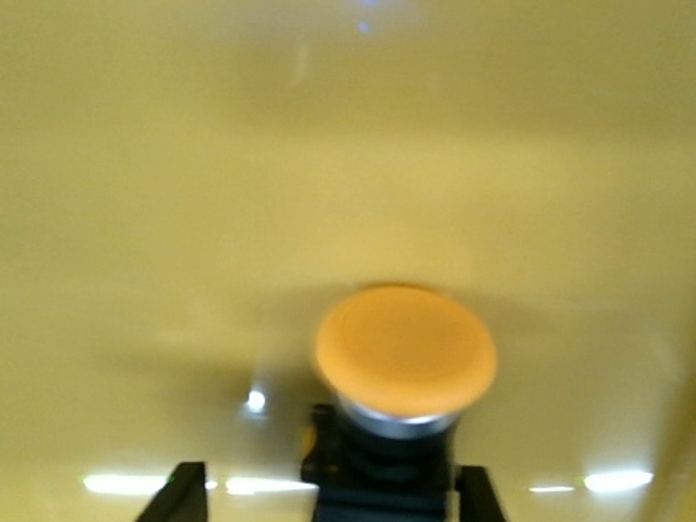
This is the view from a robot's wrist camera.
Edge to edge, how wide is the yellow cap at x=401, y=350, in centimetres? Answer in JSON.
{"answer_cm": 4.1}

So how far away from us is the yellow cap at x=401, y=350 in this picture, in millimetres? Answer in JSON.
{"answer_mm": 135}

